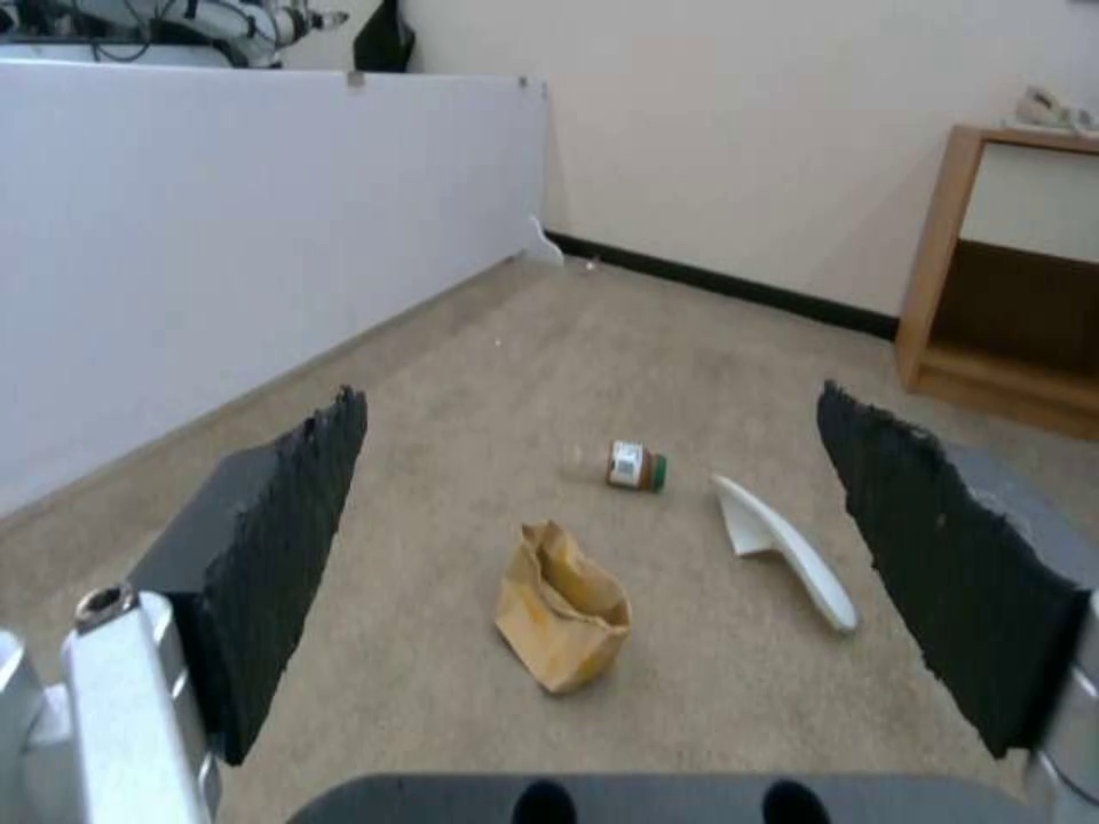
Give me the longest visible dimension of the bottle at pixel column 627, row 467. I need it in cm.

9.4 centimetres

